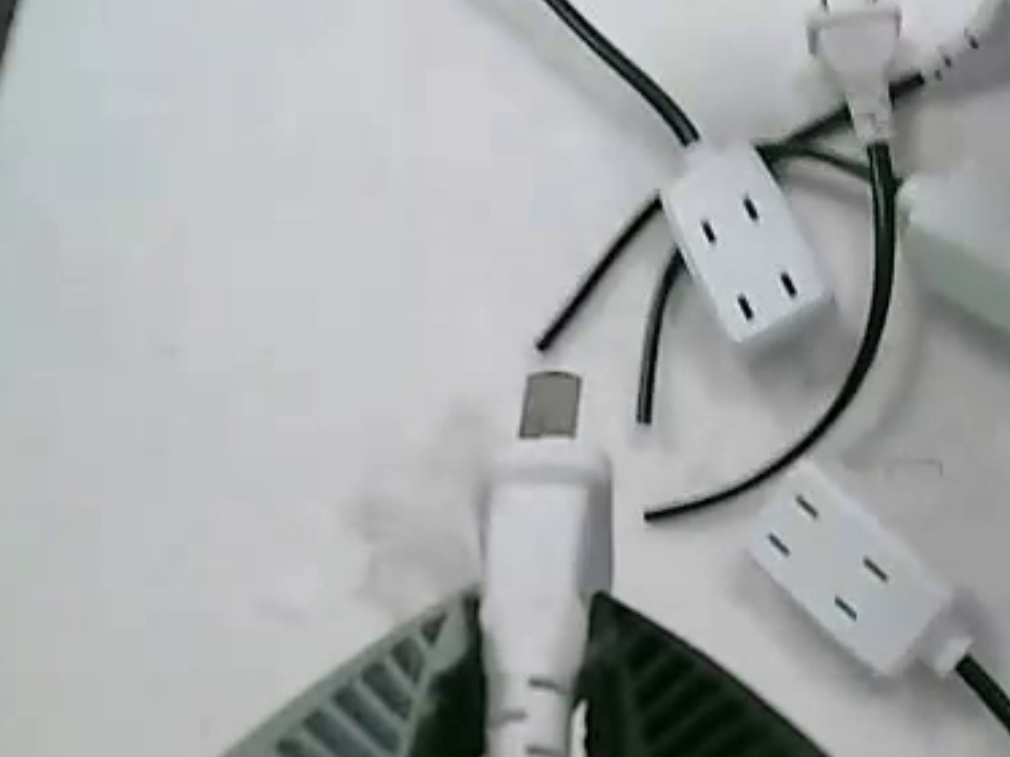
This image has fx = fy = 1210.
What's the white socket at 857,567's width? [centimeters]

3.0 centimeters.

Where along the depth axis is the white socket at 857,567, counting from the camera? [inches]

11.9 inches.

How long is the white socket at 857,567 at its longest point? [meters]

0.060 meters.

